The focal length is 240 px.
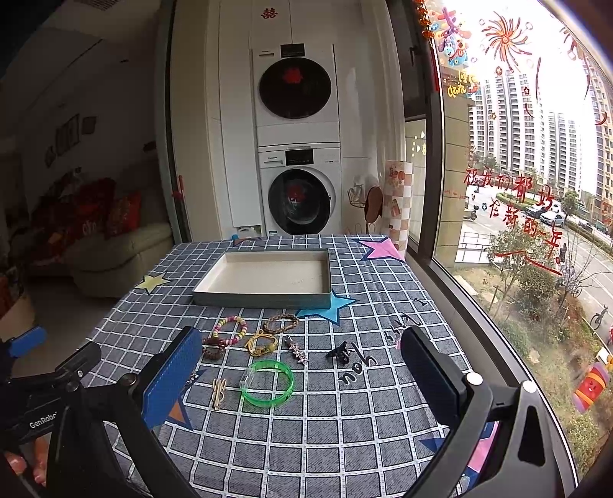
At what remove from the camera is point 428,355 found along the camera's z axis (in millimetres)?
77

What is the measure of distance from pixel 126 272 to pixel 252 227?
3.396 feet

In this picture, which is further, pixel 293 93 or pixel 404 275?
pixel 293 93

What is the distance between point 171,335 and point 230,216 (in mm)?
1532

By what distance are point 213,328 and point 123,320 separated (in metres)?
0.250

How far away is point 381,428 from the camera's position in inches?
8.91

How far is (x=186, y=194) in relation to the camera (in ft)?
4.547

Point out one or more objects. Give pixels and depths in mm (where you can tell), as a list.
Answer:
- green bangle (267, 383)
- silver clip (297, 353): 350 mm
- gold clip (218, 393): 284 mm
- blue checked cloth (345, 421): 243 mm
- big window (536, 192)

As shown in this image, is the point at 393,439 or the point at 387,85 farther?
the point at 387,85

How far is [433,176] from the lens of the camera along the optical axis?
1.164m

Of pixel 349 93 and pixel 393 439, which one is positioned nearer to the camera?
pixel 393 439

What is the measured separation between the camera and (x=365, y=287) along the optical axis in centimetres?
50.9

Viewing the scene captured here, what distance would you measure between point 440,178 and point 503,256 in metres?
0.630

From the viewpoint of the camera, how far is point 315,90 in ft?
4.389

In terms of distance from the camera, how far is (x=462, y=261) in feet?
3.561

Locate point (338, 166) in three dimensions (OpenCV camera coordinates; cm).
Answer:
(27.8, -68.8, 160.2)

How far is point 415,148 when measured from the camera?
4.623 ft

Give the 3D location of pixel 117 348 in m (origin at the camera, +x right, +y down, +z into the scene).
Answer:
(-0.369, 0.175, 0.346)
